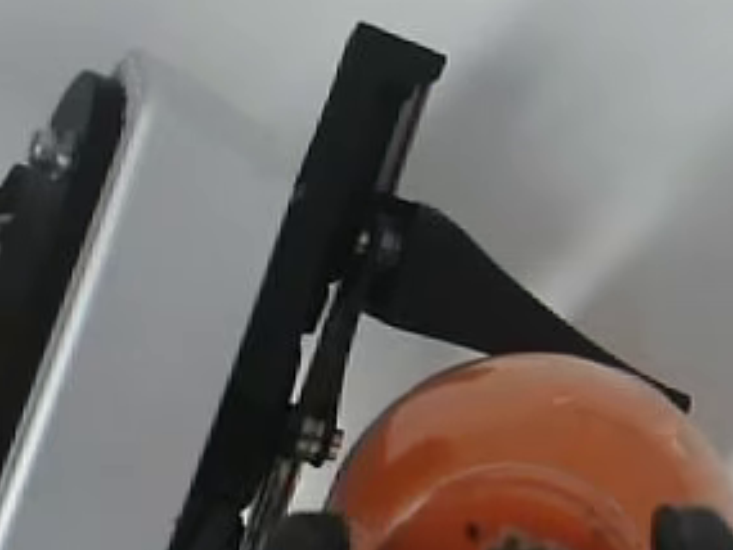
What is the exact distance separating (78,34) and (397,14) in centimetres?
9.6

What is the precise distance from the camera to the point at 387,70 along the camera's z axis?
0.25 m

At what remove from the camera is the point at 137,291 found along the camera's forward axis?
15.7 cm

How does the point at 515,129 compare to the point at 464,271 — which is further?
the point at 515,129

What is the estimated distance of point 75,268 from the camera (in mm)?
158

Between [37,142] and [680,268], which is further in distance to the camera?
[680,268]

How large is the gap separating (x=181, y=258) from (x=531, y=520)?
67 mm

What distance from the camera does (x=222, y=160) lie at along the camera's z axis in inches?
6.35

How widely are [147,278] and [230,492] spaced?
7.2 cm

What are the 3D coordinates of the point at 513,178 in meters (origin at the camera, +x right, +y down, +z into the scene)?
(0.042, -0.028, 0.361)

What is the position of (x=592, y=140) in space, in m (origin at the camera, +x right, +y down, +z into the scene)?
(0.064, -0.039, 0.358)

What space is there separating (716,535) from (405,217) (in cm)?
13.9

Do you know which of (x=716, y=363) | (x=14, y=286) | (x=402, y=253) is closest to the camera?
(x=14, y=286)

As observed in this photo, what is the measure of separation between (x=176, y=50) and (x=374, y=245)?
0.561ft

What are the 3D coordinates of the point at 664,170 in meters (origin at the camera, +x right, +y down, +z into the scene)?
(0.084, -0.030, 0.352)

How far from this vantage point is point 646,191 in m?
0.35

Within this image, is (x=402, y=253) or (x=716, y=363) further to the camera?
(x=716, y=363)

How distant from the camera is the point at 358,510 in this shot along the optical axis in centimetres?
15.6

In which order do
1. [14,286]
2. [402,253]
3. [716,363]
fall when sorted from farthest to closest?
[716,363], [402,253], [14,286]

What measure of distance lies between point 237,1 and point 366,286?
0.17 m

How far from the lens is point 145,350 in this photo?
158mm

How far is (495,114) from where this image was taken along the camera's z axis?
14.35 inches

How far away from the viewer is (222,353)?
0.16 m
